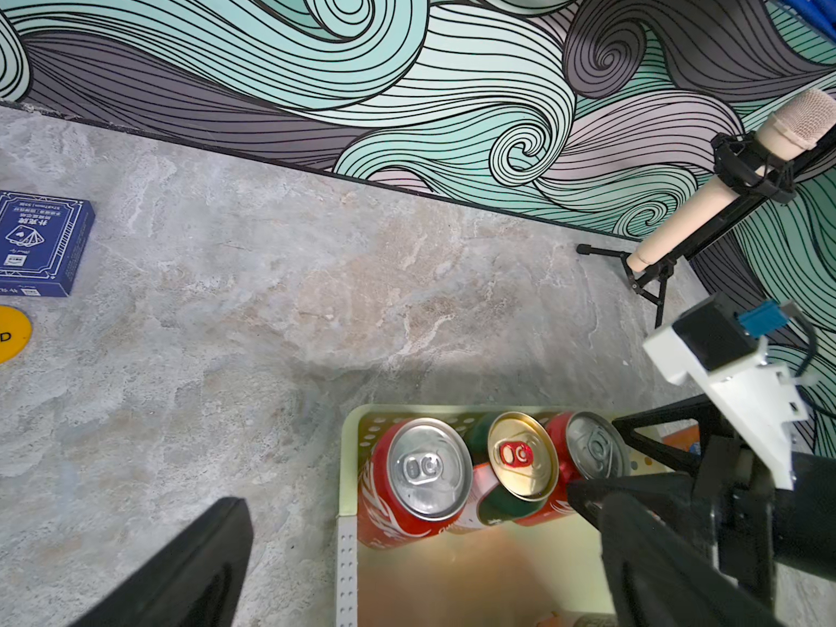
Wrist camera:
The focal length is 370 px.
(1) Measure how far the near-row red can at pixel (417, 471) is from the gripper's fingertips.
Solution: 0.123 metres
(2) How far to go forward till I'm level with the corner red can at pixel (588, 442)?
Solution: 0.132 metres
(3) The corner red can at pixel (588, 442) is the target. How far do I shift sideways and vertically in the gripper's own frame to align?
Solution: 0.119 metres to the right; 0.112 metres down
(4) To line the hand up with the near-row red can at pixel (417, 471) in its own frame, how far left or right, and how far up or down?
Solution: 0.004 metres to the left; 0.087 metres down
